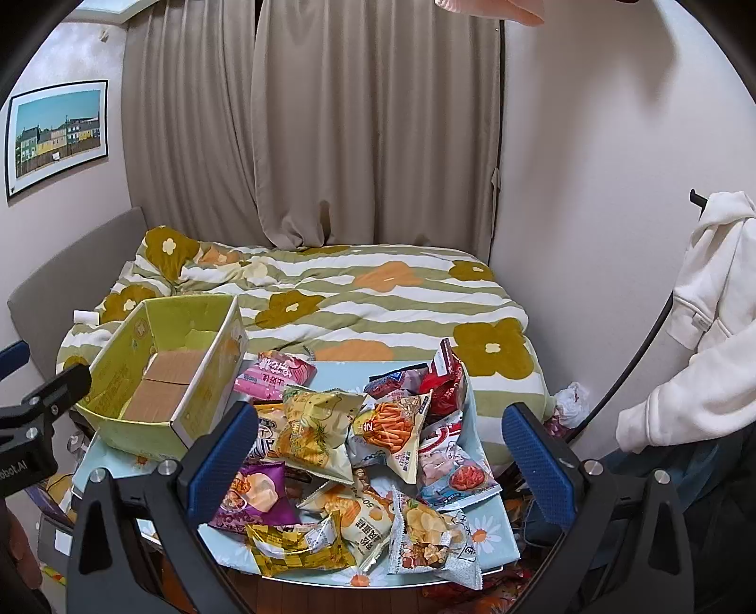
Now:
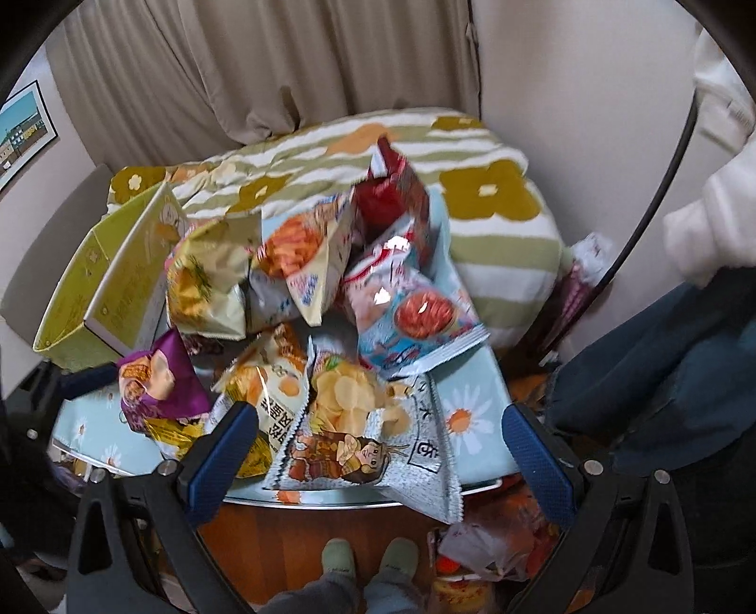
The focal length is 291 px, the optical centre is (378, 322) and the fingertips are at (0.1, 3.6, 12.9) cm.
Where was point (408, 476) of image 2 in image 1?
[458, 564]
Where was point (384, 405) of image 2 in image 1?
[449, 528]
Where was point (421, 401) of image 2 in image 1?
[463, 525]
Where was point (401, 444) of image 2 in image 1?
[456, 548]
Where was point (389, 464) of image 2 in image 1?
[447, 559]
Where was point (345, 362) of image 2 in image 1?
[420, 503]
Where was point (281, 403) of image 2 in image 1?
[371, 524]
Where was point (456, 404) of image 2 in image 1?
[476, 526]
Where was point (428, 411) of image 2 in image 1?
[469, 531]
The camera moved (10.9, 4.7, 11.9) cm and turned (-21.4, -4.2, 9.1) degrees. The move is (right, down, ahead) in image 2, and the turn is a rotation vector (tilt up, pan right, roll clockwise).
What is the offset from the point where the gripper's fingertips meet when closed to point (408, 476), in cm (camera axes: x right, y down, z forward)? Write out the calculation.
In image 1: (458, 564)
Lens distortion: too large to triangulate
Depth by eye ≈ 14.7 cm
Right of the camera ≈ 1.7 cm
Down from the camera ≈ 8.7 cm
Offset = (right, down, depth) - fingertips = (1.7, 8.7, 14.7) - (0.1, 3.6, 12.9) = (1.6, 5.1, 1.8) cm
Between the fingers? no
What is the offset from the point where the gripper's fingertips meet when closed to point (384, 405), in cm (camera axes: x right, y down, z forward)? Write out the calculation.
In image 1: (449, 528)
Lens distortion: too large to triangulate
Depth by eye ≈ 16.1 cm
Right of the camera ≈ 0.3 cm
Down from the camera ≈ 4.8 cm
Offset = (right, down, depth) - fingertips = (0.3, 4.8, 16.1) - (0.1, 3.6, 12.9) = (0.2, 1.2, 3.2) cm
Between the fingers? no
